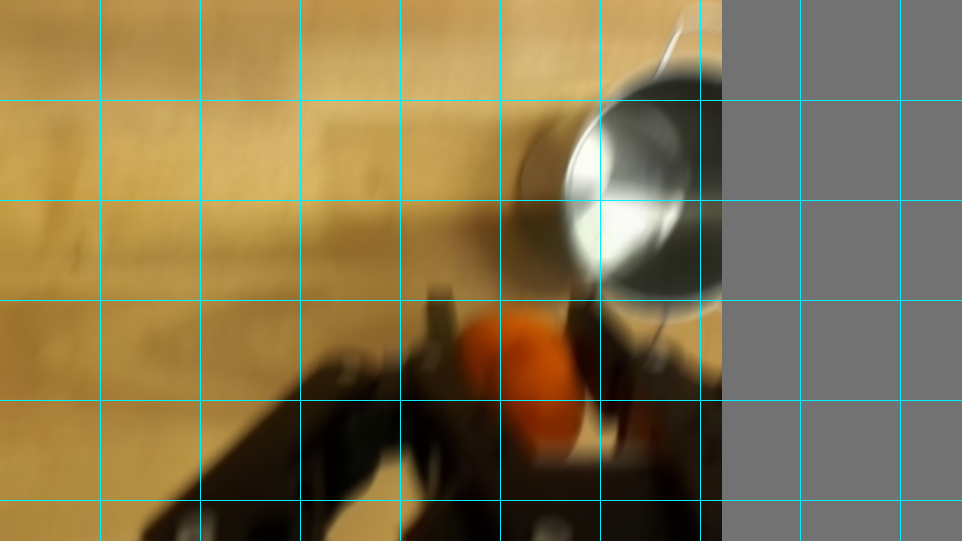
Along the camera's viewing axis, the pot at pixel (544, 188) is 232 millimeters out.
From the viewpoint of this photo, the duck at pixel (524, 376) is 137 millimeters away.
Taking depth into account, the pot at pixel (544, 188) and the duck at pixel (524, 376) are 119 millimeters apart.
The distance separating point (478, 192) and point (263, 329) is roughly 125 millimeters.
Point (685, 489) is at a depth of 75 millimeters.
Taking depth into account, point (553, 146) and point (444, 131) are 55 millimeters apart.
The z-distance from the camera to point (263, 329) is 276 millimeters.
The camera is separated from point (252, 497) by 85 millimeters.
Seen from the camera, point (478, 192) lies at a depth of 268 millimeters.
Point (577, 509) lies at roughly 81 millimeters from the camera.
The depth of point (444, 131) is 262 millimeters.
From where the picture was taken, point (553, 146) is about 229 millimeters away.
